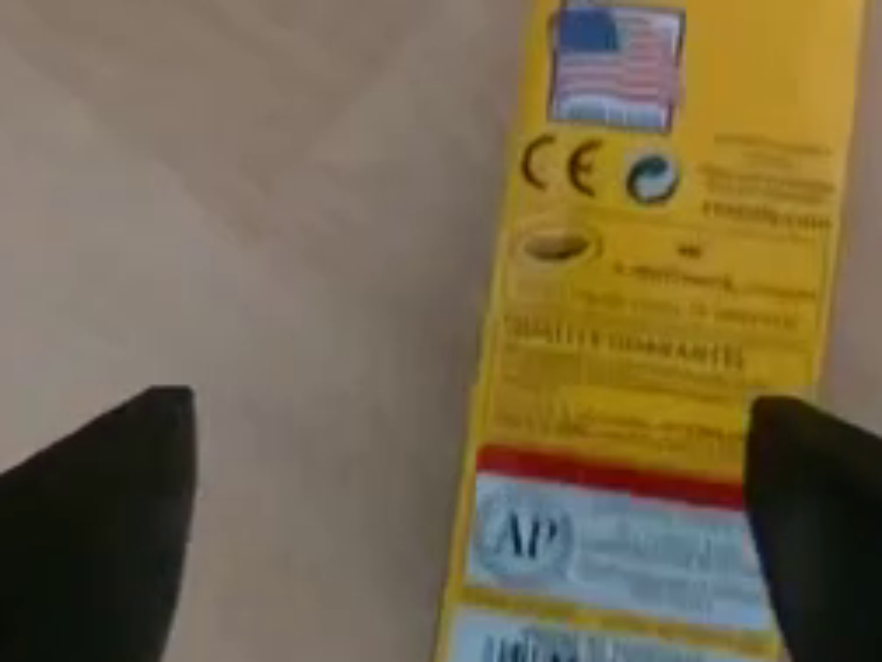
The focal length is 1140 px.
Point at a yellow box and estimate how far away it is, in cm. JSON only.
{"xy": [656, 316], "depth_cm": 12.3}
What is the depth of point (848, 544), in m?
0.087
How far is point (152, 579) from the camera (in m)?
0.092
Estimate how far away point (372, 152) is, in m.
0.140
